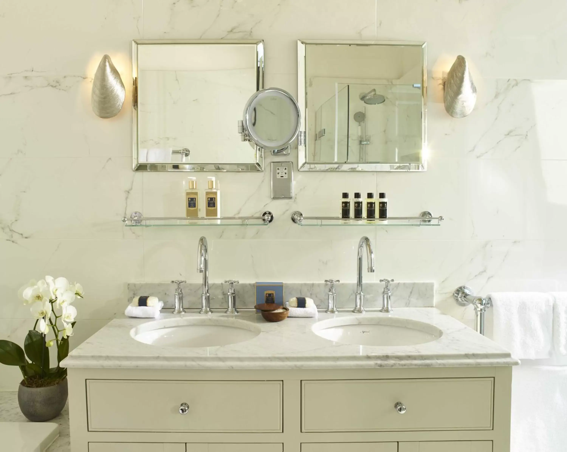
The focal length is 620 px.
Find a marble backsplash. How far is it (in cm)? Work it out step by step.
Location: (291, 291)
Edge pixels: (128, 293), (432, 295)
Span in the image = √((432 − 128)² + (295 − 293)²) = 304 px
Actual span ≈ 111.5 cm
Depth = focal length × actual span ÷ span in the image = 620 × 111.5 ÷ 304 = 227.4 cm
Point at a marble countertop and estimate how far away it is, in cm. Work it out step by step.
Location: (291, 345)
Edge pixels: (63, 362), (508, 352)
Span in the image = √((508 − 63)² + (362 − 352)²) = 445 px
Actual span ≈ 129.6 cm
Depth = focal length × actual span ÷ span in the image = 620 × 129.6 ÷ 445 = 180.6 cm
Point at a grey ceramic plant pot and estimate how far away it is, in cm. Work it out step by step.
Location: (42, 401)
Edge pixels: (20, 407), (67, 395)
Span in the image = √((67 − 20)² + (407 − 395)²) = 49 px
Actual span ≈ 15.8 cm
Depth = focal length × actual span ÷ span in the image = 620 × 15.8 ÷ 49 = 199.9 cm
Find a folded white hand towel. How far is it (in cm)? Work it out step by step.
Location: (523, 323)
Edge pixels: (508, 292), (540, 358)
Span in the image = √((540 − 508)² + (358 − 292)²) = 73 px
Actual span ≈ 26.5 cm
Depth = focal length × actual span ÷ span in the image = 620 × 26.5 ÷ 73 = 225.1 cm
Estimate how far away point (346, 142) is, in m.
2.255
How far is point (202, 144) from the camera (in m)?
2.236
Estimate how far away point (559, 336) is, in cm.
220.9
